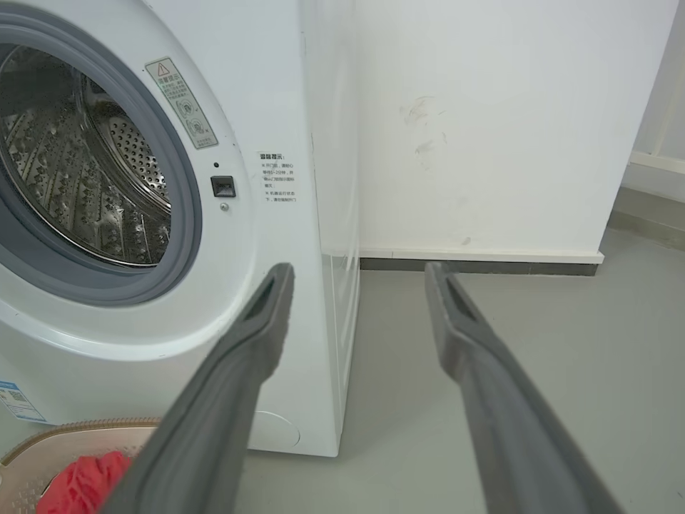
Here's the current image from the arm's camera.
Q1. Where along the depth axis is pixel (684,118), counting from the camera (centimetres)?
A1. 113.3cm

Q2. In this image, is pixel (668,485) over 120cm away from the camera?
A2. no

Q3. For this image, is the camera closer to pixel (353,126) or not, when compared with pixel (450,81)?
A3. yes

Q4. Which one is closer up, pixel (659,425) or pixel (437,213)?
A4. pixel (659,425)

Q5. Guess how far pixel (671,401) is from the lens. I need it in centimetres.
A5. 64.3cm

Q6. If I drew a straight line from pixel (684,118) to pixel (671,401), how long would it be (centimetres)?
A6. 105.5cm

